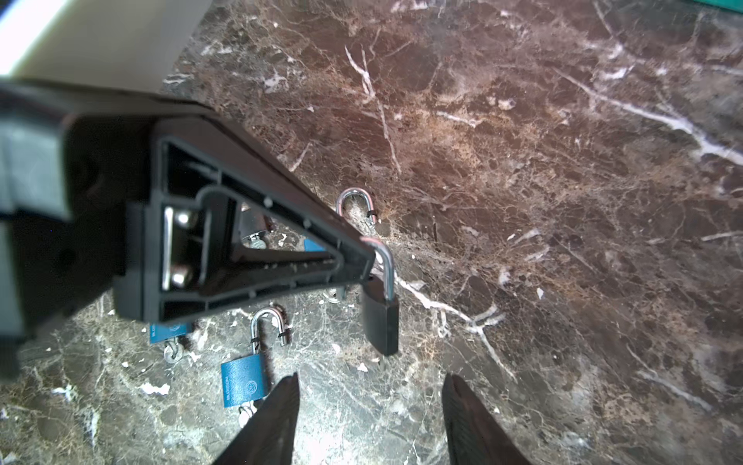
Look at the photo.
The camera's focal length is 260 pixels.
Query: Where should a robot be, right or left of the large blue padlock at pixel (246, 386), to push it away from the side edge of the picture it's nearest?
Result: Left
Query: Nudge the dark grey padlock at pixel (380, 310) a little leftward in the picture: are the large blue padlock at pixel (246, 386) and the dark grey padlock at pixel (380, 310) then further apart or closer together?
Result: Closer together
